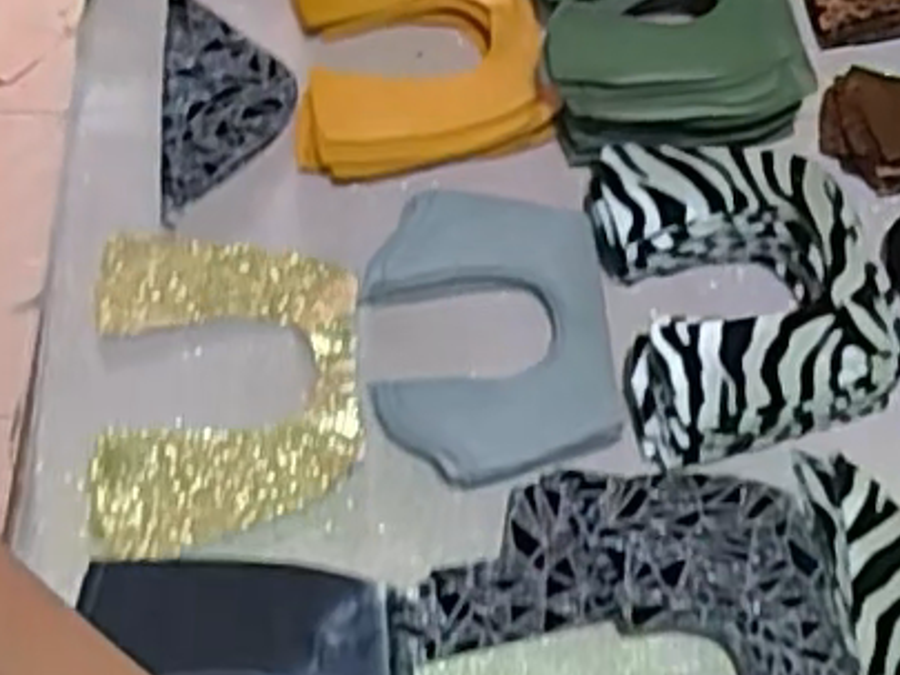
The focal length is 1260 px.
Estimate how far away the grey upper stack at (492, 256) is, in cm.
62.0
